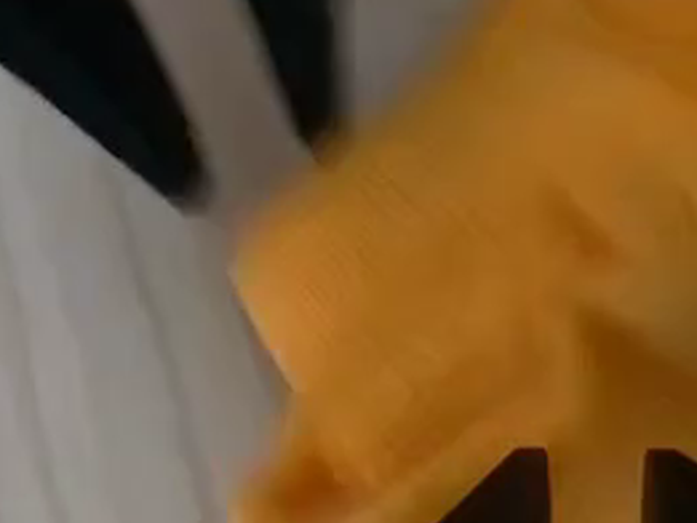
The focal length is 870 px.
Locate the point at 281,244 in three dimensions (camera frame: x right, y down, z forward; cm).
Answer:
(-1.1, -0.3, 15.6)

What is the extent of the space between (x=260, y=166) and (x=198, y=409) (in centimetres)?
5.6

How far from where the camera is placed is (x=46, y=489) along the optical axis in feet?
0.715

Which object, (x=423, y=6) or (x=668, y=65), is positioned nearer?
(x=668, y=65)

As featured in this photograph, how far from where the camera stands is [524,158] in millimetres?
129

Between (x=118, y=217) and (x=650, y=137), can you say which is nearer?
(x=650, y=137)

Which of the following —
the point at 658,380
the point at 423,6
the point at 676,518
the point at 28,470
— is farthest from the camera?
the point at 28,470

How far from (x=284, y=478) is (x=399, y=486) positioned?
1.8cm

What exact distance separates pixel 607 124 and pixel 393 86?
76 millimetres

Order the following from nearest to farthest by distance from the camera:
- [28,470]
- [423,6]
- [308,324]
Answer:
[308,324] → [423,6] → [28,470]

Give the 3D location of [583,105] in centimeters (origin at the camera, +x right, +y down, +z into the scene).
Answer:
(3.5, -2.3, 12.6)

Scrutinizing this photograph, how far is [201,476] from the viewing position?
0.197 metres

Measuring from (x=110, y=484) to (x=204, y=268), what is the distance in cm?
5.4

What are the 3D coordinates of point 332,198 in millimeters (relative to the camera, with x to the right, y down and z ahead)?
(-2, -10, 152)

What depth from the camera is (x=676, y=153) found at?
118 millimetres

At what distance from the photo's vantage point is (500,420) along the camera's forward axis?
12.3 cm

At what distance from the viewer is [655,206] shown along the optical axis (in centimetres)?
11.8

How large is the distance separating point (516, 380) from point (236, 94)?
0.382 ft

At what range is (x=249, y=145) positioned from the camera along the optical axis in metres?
0.209

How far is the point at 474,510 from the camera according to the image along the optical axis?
8.2 cm

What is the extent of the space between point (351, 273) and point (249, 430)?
0.065 metres

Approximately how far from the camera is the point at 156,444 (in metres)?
0.205

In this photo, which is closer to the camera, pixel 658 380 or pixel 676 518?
pixel 676 518
